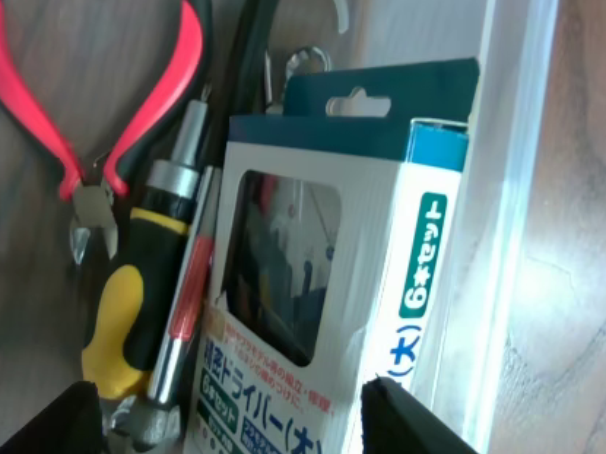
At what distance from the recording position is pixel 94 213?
166 millimetres

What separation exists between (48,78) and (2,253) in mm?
70

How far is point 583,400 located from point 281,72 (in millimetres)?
193

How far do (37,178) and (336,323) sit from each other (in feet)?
0.440

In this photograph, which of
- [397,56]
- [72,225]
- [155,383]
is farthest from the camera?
[397,56]

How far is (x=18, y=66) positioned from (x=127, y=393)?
130 millimetres

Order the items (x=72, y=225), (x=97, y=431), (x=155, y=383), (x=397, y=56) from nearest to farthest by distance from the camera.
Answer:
(x=97, y=431)
(x=155, y=383)
(x=72, y=225)
(x=397, y=56)

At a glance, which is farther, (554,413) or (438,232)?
(554,413)

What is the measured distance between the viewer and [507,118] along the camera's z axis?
21.0cm

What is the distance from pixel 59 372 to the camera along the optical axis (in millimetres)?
177

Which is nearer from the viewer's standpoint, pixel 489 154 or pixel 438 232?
pixel 438 232

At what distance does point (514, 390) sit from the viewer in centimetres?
21.4

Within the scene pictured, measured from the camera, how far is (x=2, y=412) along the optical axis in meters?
0.173

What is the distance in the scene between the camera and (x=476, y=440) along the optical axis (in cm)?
21.1

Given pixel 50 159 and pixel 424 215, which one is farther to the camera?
pixel 50 159

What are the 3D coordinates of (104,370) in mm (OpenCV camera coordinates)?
(-62, 44, 141)

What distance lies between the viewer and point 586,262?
21.9cm

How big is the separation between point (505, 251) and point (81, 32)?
7.67 inches

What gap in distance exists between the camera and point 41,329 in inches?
6.90

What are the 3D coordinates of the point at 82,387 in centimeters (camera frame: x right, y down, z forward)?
(-4.1, 3.0, 8.3)

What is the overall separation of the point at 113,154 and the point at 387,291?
0.360ft

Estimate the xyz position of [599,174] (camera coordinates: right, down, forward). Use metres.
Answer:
(0.127, -0.023, 0.219)

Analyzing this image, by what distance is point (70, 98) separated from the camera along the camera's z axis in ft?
0.576
